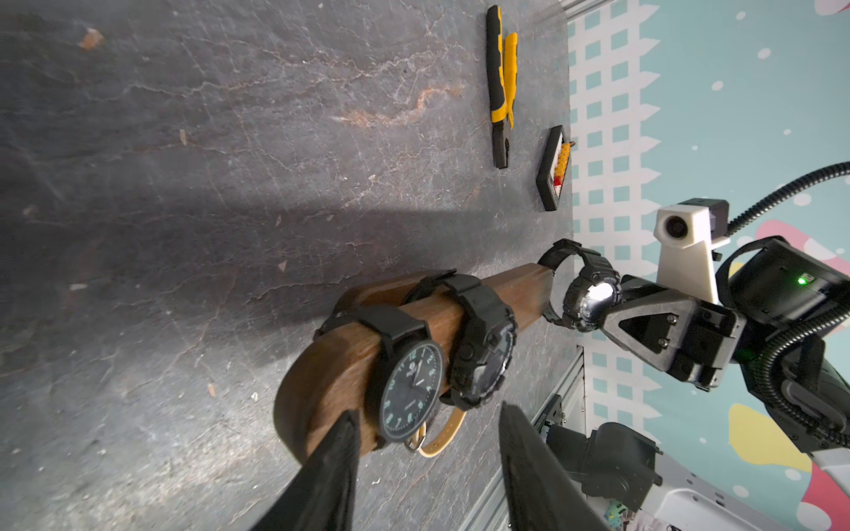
Input: For someone opposite the camera, to bring the black watch at pixel <594, 294> closer to the beige watch at pixel <429, 450>, should I say move it to your left or right?
Output: right
Input: Panning which way, left or right, would be a mistake if you want the black watch at pixel <594, 294> centred in the shot?
Output: left
